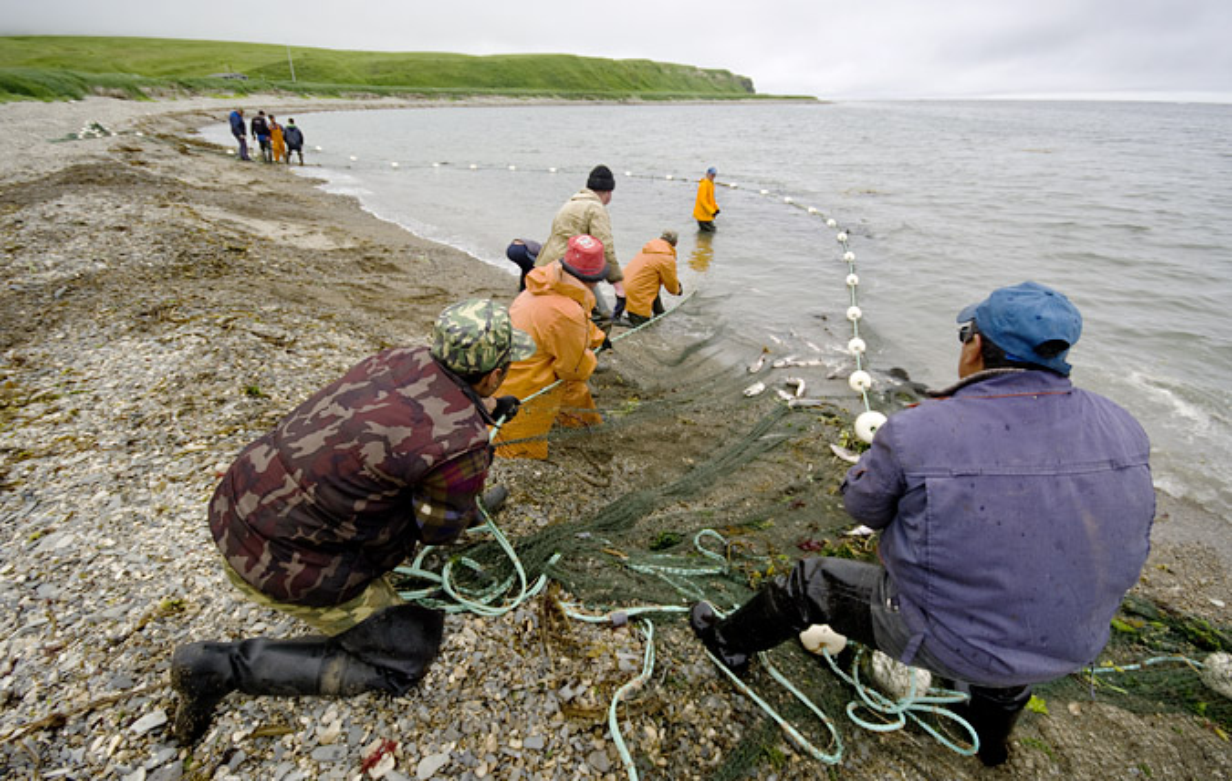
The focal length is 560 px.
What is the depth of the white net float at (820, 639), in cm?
317.4
